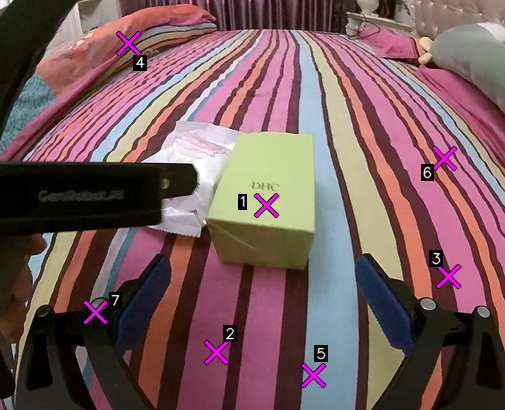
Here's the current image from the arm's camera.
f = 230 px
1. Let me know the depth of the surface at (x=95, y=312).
About 6.1 cm.
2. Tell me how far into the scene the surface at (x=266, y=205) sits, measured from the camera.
About 12.0 cm.
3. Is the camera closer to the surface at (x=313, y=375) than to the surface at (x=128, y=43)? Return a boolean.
True
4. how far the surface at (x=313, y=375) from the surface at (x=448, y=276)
About 12.3 cm.
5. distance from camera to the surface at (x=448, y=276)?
About 12.1 cm.
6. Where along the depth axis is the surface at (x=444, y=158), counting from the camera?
About 21.1 cm.
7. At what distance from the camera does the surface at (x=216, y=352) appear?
About 11.2 cm.
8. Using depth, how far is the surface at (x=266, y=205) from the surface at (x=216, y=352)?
About 9.0 cm.
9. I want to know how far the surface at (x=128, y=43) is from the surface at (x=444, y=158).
About 83.9 cm.
